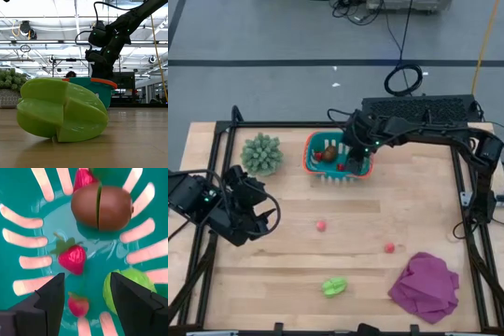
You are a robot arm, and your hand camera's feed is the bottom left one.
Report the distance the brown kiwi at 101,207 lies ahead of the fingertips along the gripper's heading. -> 0.047 m
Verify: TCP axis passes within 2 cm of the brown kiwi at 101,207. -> No
